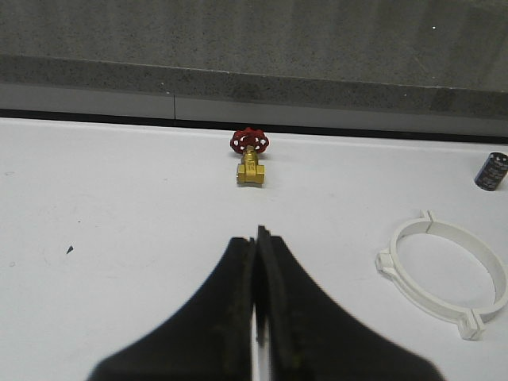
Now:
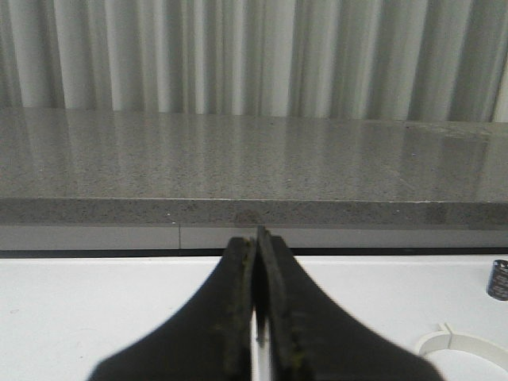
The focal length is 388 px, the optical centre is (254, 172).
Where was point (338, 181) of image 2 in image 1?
[347, 56]
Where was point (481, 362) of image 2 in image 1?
[455, 248]
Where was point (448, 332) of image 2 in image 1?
[429, 220]
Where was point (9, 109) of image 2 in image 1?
out of view
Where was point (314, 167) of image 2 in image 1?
[323, 38]
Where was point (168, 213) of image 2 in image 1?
[162, 83]
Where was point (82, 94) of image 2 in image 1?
out of view
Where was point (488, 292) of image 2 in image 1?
[476, 182]
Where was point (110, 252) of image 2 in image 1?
[104, 117]
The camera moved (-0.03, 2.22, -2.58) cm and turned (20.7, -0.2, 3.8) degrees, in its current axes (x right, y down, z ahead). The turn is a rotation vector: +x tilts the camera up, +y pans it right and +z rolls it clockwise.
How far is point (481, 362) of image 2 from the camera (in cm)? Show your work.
Match in image 1: (455, 248)
Lens distortion: small
With the camera's turn undone = (455, 248) rotated by (-20.7, 0.2, -3.8) degrees = (497, 396)
Parallax in y = 396 - 362 = 34 px
Pixels from centre = 396 - 172 = 224 px
Depth = (focal length * move down - pixels from centre * move ahead) / parallax = (388 * 2.22 - 224 * (-2.58)) / 34 = (861.36 - (-577.92)) / 34 = 1439.28 / 34 = 42.3 cm
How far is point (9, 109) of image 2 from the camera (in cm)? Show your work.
Match in image 1: out of view, so can't triangulate
Depth ≈ 111.0 cm
